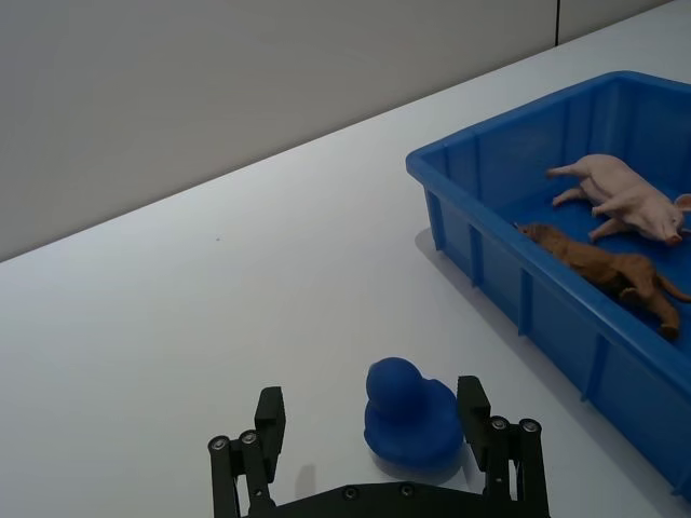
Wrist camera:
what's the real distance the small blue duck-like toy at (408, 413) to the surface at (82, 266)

In the real scene, the small blue duck-like toy at (408, 413) and the surface at (82, 266) are separated by 0.359m, point to point.

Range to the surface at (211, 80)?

Looking through the camera, the surface at (211, 80) is about 0.449m away.

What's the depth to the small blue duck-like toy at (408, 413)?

Seen from the camera, the small blue duck-like toy at (408, 413) lies at a depth of 0.174m.

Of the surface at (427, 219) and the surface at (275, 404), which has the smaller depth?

For the surface at (427, 219) versus the surface at (275, 404), closer to the camera is the surface at (275, 404).

